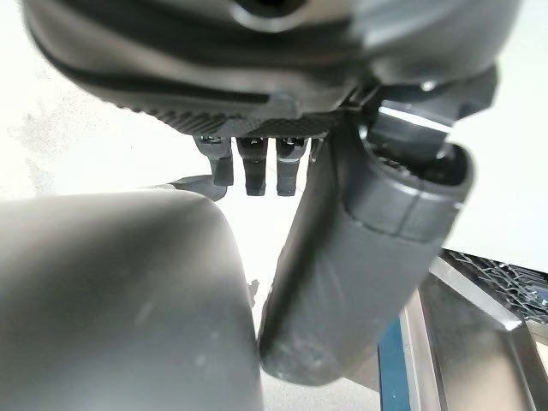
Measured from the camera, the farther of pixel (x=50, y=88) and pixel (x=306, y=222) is pixel (x=50, y=88).
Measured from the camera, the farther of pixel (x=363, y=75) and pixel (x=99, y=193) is pixel (x=99, y=193).
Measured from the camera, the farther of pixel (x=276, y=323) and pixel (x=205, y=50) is pixel (x=276, y=323).
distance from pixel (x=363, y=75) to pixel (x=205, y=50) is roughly 1 inch
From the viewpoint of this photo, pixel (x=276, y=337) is 3 inches away.
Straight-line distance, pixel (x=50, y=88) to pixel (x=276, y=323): 32 inches.
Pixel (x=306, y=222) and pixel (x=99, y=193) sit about 3 inches from each other.
